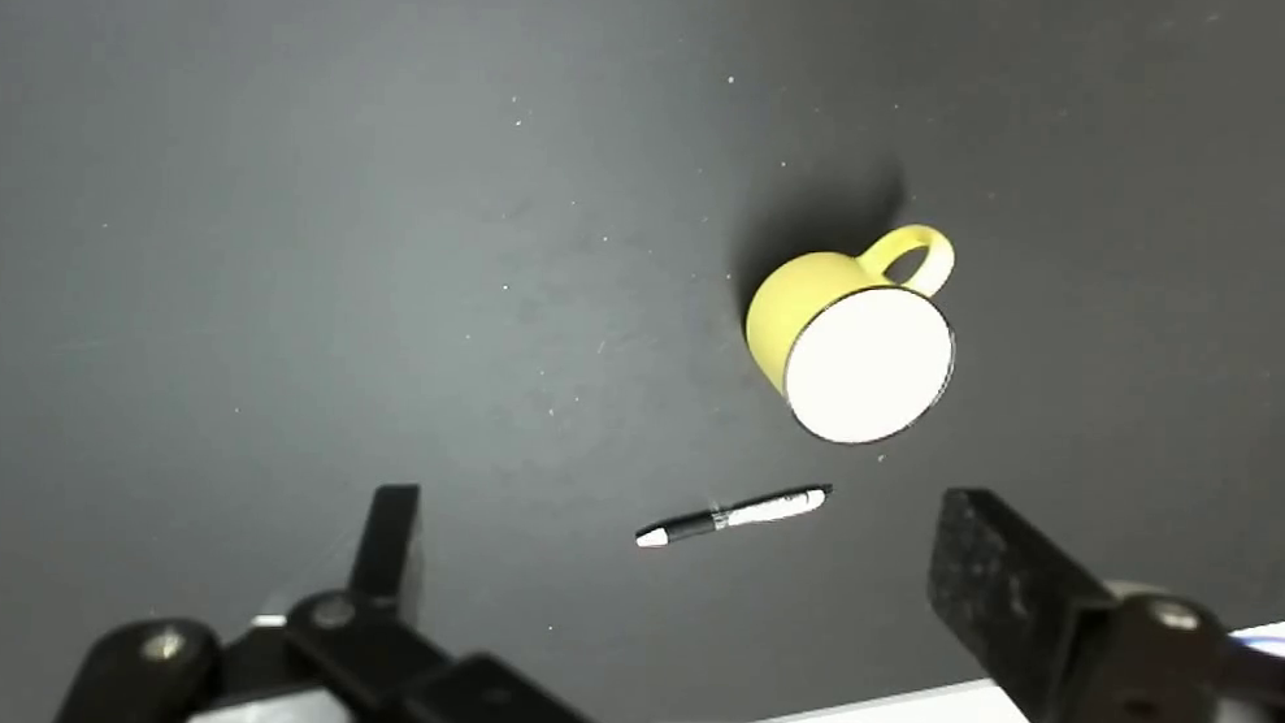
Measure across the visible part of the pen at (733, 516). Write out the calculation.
Real size ≈ 13.8 cm
Edges: (636, 540), (829, 493)
Size in pixels = √((829 − 636)² + (540 − 493)²) = 199 px
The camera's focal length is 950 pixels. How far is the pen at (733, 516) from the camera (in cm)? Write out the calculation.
Distance from the camera = focal length × real size / size in pixels = 950 × 13.8 / 199 = 65.9 cm
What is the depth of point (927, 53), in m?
0.543
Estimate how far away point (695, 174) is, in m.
0.558
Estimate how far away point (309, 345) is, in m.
0.582
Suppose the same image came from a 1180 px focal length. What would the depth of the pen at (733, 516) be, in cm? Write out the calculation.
Distance from the camera = focal length × real size / size in pixels = 1180 × 13.8 / 199 = 81.8 cm
